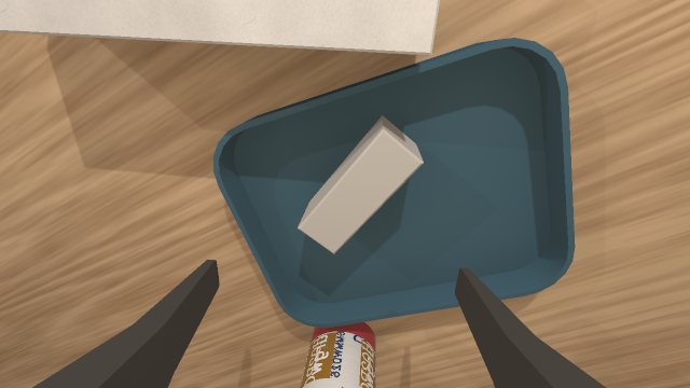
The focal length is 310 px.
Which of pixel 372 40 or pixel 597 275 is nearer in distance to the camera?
pixel 372 40

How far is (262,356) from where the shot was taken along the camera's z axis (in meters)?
0.258

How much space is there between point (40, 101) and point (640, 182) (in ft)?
1.135

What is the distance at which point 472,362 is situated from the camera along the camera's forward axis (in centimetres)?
23.8

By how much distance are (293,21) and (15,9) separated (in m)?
0.107

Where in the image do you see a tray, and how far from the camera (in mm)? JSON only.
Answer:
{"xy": [442, 213], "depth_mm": 186}

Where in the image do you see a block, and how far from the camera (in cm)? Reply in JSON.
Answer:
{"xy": [360, 185], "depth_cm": 14.6}

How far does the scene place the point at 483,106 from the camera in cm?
15.9

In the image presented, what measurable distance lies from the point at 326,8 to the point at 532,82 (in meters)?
0.108

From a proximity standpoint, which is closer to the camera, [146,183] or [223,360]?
[146,183]

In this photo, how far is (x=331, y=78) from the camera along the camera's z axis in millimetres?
163

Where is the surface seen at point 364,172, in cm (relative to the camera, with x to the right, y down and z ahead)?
(0.9, -1.0, 14.3)

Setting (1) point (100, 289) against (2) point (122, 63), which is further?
(1) point (100, 289)

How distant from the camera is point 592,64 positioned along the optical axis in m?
0.149

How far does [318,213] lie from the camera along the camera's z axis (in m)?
0.155

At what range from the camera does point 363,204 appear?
0.150 meters

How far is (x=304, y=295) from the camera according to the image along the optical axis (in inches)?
8.76

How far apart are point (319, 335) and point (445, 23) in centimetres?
20.7

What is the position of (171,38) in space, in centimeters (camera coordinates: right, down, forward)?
(-6.5, -5.8, 11.6)
